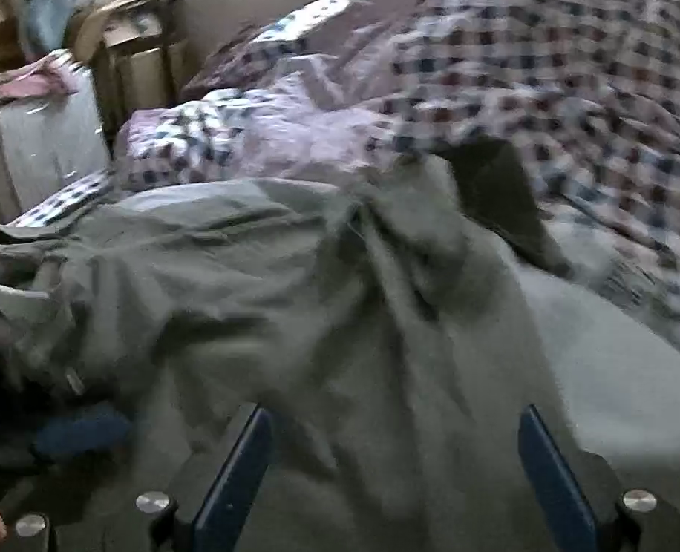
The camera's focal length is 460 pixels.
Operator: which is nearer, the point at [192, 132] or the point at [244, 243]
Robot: The point at [244, 243].
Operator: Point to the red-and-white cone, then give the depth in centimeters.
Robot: Not found.
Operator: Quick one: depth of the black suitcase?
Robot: Not found.
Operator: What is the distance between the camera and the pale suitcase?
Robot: About 108.7 cm.
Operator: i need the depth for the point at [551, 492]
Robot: About 8.2 cm.
